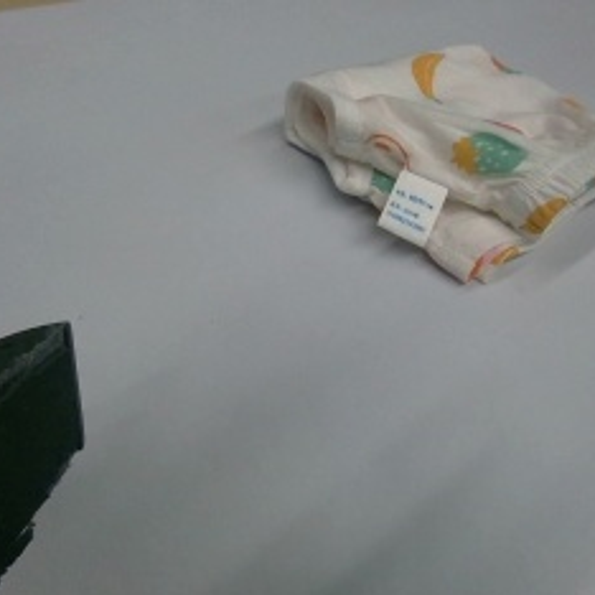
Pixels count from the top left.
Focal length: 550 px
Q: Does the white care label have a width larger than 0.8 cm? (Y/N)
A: Y
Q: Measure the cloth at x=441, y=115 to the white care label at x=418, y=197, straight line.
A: Around 4 cm.
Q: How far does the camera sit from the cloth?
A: Somewhere near 23 cm.
